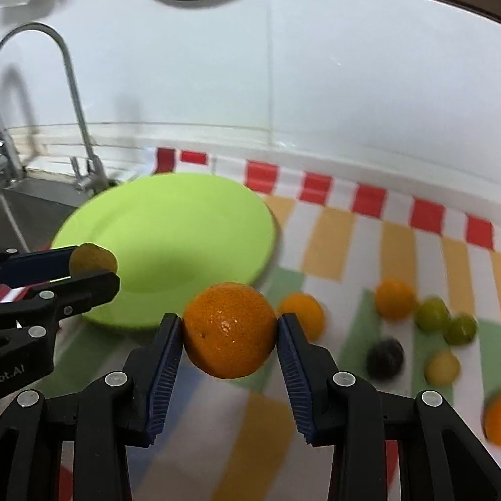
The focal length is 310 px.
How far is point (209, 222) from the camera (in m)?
0.311
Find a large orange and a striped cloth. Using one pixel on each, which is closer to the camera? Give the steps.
Large orange: at (229, 331), depth: about 10.4 cm
Striped cloth: at (487, 274), depth: about 23.5 cm
Compare the depths: 10.4 < 23.5
Closer: large orange
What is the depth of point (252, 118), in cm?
35.7
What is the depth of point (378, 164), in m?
0.321
